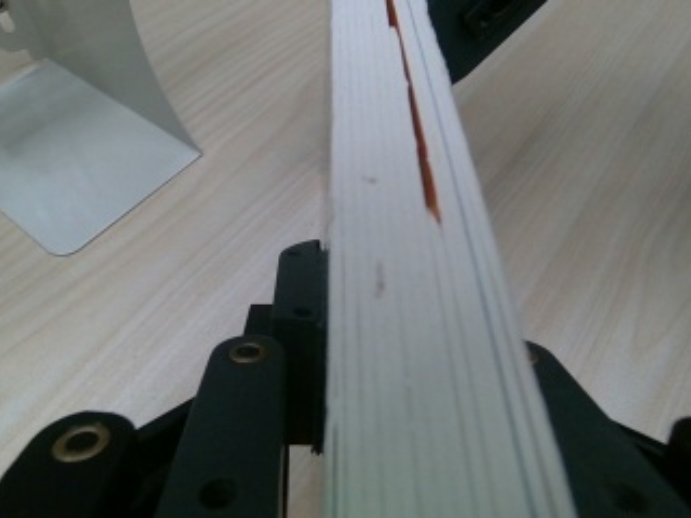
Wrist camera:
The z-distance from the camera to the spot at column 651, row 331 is 7.6 inches.
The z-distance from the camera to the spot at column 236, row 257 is 7.9 inches.
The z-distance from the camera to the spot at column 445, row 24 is 5.1 inches.
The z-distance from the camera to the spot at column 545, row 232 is 8.6 inches.
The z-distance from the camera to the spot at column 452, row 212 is 3.1 inches.
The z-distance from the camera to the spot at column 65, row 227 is 8.0 inches.
